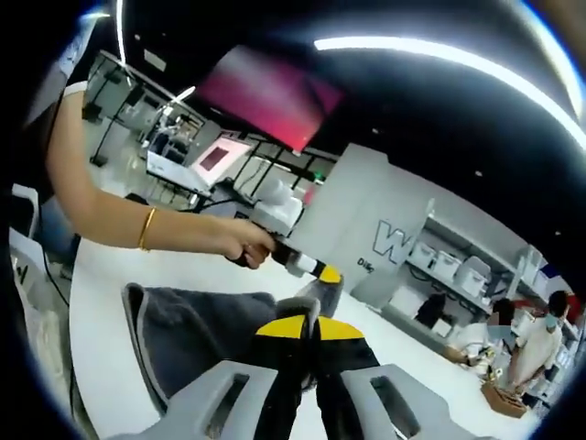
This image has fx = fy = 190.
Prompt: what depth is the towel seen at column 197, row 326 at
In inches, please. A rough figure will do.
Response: Depth: 9 in.

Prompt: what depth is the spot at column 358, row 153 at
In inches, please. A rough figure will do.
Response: Depth: 121 in.

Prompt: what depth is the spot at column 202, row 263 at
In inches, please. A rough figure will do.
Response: Depth: 17 in.

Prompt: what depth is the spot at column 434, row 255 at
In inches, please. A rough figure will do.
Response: Depth: 76 in.

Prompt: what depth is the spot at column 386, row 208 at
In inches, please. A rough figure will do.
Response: Depth: 110 in.

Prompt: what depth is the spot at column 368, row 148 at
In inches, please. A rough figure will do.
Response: Depth: 120 in.

